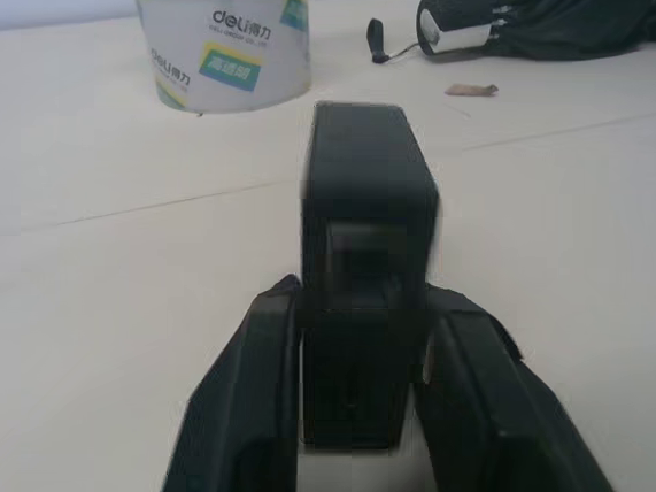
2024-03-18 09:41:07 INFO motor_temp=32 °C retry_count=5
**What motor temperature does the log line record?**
32 °C

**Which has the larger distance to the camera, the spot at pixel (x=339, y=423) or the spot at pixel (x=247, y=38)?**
The spot at pixel (x=247, y=38)

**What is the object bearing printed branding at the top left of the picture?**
A roll of tape

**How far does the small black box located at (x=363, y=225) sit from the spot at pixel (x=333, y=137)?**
23 mm

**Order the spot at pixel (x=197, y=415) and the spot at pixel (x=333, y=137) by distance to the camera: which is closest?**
The spot at pixel (x=197, y=415)

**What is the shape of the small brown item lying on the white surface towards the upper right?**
The small brown item is narrow and elongated.

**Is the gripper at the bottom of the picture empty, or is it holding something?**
Holding something

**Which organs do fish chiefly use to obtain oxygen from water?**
Fish chiefly use their gills to obtain oxygen from water.

